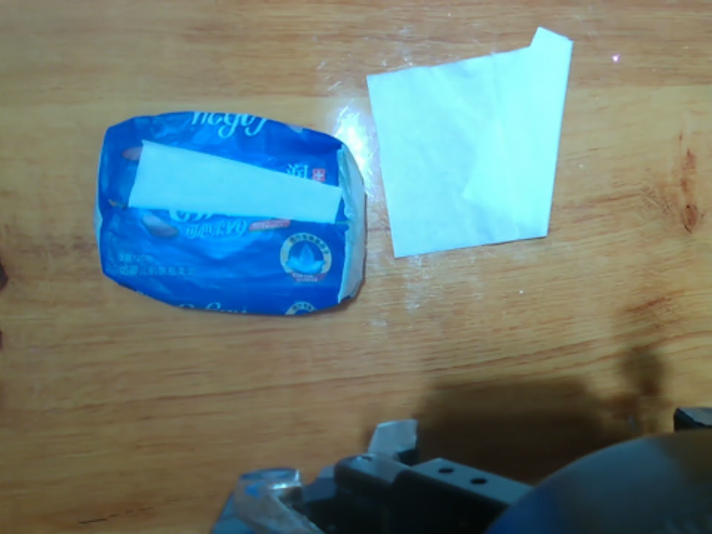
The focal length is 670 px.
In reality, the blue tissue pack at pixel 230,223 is 15.1 cm wide.
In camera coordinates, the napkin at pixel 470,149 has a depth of 42.3 cm.
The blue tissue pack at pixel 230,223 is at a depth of 38.5 cm.
